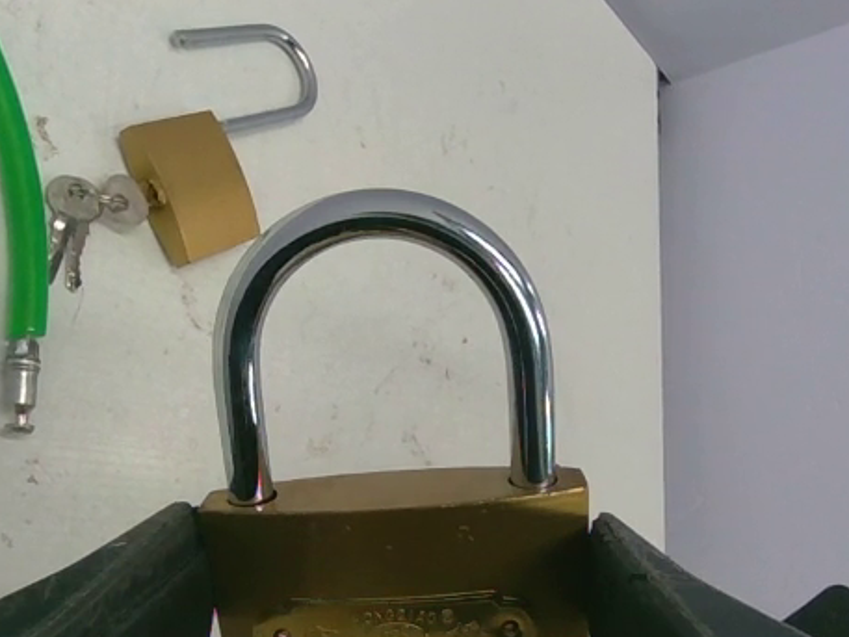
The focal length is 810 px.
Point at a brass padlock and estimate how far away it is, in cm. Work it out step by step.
Location: (398, 576)
Endpoints: (227, 471), (578, 471)
Apparent size = 578 − 227 = 351 px
Physical size ≈ 6.0 cm
Distance = focal length × physical size ÷ apparent size = 810 × 6.0 ÷ 351 = 13.8 cm
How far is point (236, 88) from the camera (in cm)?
37.1
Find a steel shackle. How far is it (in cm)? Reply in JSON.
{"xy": [344, 218], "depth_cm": 12.3}
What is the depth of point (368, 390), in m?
0.427
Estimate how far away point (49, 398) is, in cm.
29.2
